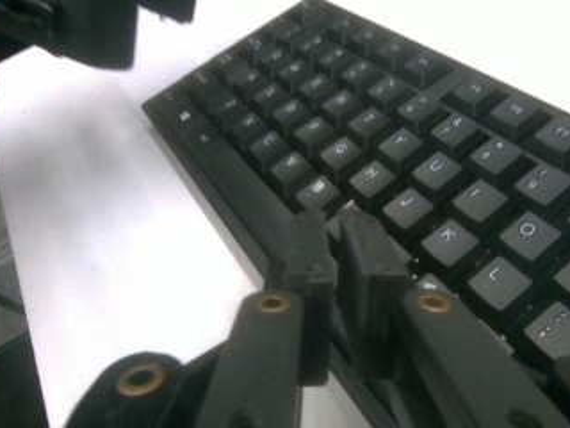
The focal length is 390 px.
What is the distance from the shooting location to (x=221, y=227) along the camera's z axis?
0.585 feet

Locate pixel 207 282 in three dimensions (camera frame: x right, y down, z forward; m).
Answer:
(-0.032, 0.029, 0.163)

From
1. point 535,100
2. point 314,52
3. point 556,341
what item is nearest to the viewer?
point 556,341

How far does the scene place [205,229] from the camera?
0.590ft

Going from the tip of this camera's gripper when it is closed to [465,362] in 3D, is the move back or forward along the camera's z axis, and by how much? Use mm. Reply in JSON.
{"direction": "back", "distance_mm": 59}

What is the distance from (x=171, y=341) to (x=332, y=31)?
0.567 feet

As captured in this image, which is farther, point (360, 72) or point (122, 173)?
point (122, 173)

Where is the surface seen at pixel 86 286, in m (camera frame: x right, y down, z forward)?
(-0.090, 0.033, 0.179)

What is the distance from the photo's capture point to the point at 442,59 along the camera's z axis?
174mm

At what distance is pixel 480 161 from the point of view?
0.448 feet

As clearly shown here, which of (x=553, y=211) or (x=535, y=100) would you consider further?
(x=535, y=100)

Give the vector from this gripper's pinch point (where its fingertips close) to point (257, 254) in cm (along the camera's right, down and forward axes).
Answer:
(-2.2, 0.8, 3.2)

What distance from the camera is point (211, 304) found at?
0.16 m

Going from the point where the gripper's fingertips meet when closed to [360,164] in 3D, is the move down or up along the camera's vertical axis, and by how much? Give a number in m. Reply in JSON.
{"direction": "up", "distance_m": 0.026}

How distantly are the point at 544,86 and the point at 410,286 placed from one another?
162mm

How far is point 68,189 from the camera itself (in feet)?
0.72

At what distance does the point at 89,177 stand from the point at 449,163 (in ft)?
0.62

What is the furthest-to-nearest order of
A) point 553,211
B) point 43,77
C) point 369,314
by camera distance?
point 43,77 → point 553,211 → point 369,314

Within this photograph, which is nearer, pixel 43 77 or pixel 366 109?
pixel 366 109

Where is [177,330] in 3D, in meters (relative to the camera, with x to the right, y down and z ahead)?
(-0.042, 0.046, 0.154)

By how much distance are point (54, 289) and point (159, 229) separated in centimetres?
5.5

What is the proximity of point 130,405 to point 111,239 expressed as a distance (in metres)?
0.15

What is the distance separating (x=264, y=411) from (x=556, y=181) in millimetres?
126

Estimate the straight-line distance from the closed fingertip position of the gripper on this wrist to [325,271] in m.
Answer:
0.04

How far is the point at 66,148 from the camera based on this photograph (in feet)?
0.80

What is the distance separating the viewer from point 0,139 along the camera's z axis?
26.9cm

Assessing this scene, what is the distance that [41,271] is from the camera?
7.49 inches
